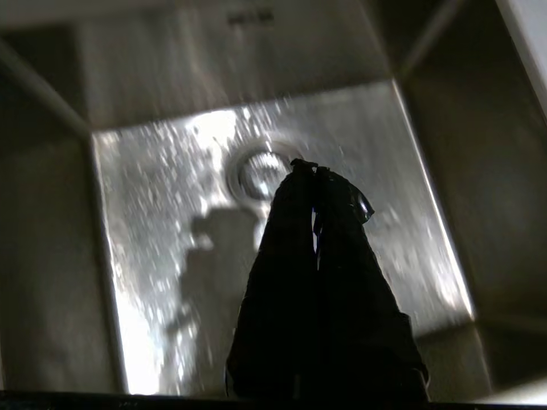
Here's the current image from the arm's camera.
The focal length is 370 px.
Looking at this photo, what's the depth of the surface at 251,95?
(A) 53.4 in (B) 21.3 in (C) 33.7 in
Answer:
(B) 21.3 in
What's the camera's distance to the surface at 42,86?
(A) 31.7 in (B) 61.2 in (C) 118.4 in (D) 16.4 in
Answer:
(D) 16.4 in
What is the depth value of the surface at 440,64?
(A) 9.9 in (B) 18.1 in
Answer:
(B) 18.1 in
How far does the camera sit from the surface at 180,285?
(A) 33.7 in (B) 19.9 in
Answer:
(B) 19.9 in
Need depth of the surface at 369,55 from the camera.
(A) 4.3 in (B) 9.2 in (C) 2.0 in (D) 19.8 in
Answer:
(D) 19.8 in
